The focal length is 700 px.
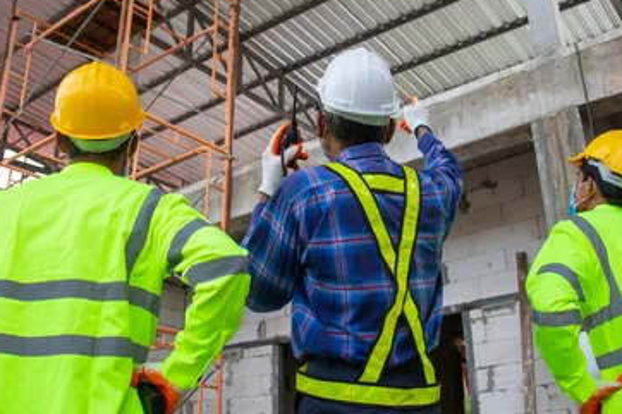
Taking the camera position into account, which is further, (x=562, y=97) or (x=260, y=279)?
(x=562, y=97)

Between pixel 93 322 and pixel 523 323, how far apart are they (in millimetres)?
6009

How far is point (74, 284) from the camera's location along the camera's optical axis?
1.68 metres

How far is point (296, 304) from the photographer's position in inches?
79.2

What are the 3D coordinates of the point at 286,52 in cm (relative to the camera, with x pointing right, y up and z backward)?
(-47, 294, -1321)

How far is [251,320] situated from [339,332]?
845 cm

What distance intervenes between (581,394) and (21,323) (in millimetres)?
1746

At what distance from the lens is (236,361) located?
10106mm

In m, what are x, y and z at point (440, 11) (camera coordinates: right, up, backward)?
(2.20, 3.33, -11.70)

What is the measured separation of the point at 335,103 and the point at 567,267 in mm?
960

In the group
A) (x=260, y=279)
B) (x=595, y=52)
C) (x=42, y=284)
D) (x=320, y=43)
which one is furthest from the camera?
(x=320, y=43)

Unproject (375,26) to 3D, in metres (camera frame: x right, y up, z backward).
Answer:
(1.14, 3.18, -12.20)

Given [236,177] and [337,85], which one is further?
[236,177]

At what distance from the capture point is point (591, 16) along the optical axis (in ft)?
37.9

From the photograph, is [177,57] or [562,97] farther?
[177,57]

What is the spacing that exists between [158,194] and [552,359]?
1.39 metres

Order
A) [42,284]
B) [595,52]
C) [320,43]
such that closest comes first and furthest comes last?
1. [42,284]
2. [595,52]
3. [320,43]

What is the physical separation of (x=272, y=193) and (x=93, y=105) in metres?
0.62

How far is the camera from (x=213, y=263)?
1.71 metres

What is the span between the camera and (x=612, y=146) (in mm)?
2799

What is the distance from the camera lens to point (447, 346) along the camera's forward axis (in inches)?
504

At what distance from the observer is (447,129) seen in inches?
249

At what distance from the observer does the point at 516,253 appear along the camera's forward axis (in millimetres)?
7527
